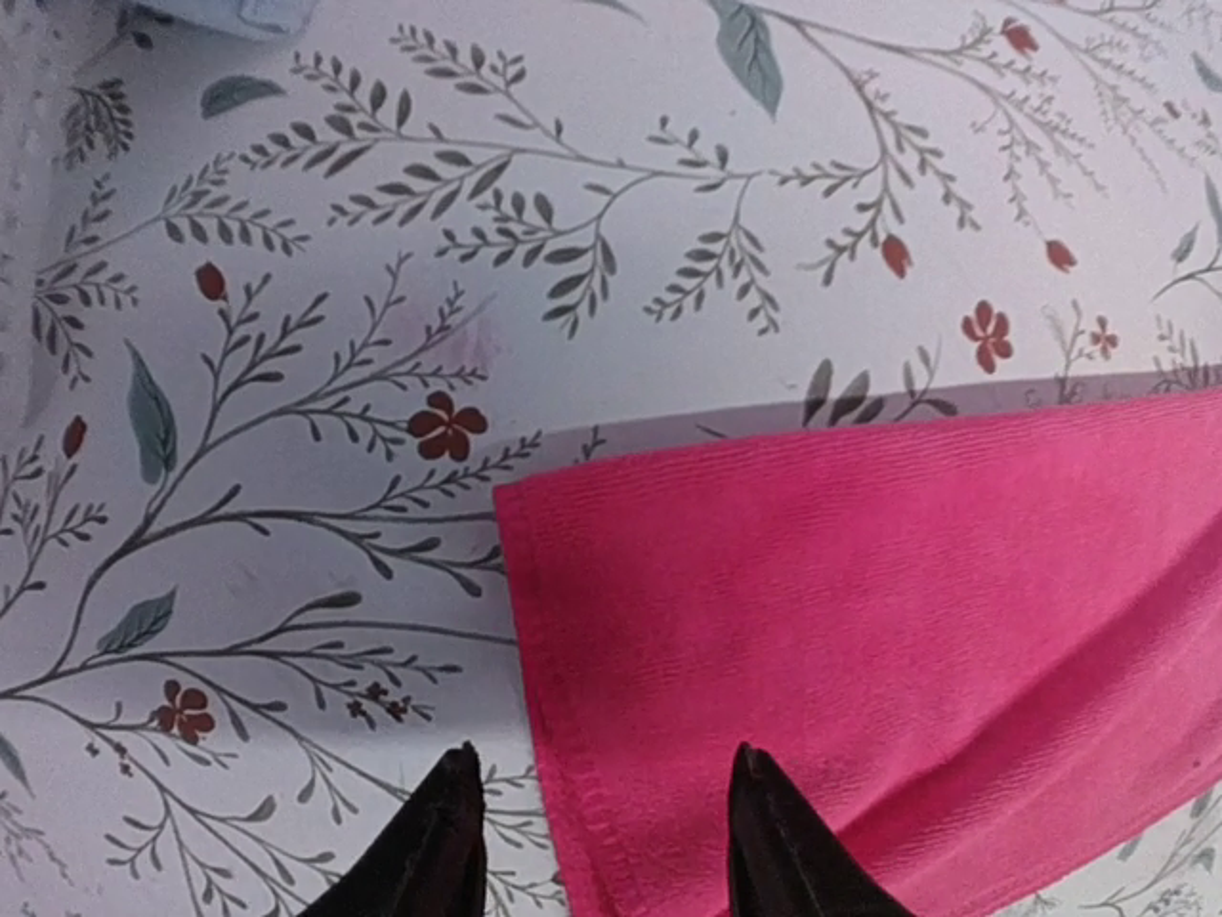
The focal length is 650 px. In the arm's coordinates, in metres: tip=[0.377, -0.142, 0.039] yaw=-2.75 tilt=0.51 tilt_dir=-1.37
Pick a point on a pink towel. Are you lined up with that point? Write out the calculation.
Pink towel: pixel (961, 616)
Where the gripper would land: (593, 718)
Error right in the picture ≈ 0.082 m
Error up in the picture ≈ 0.015 m
Picture right, in the arm's axes = (cos(yaw), sin(yaw)) = (cos(-2.75), sin(-2.75)) = (-0.924, -0.382)
Picture up, in the arm's axes = (-sin(yaw), cos(yaw)) = (0.382, -0.924)
Move = error right * picture right + error up * picture up = 0.082 * (-0.924, -0.382) + 0.015 * (0.382, -0.924) = (-0.070, -0.045) m
Goal = tip + move = (0.377, -0.142) + (-0.070, -0.045) = (0.307, -0.187) m
Length of the move = sqrt((-0.070)^2 + (-0.045)^2) = 0.083 m
Lined up (within 0.02 m)? 0.083 >= 0.02, so no
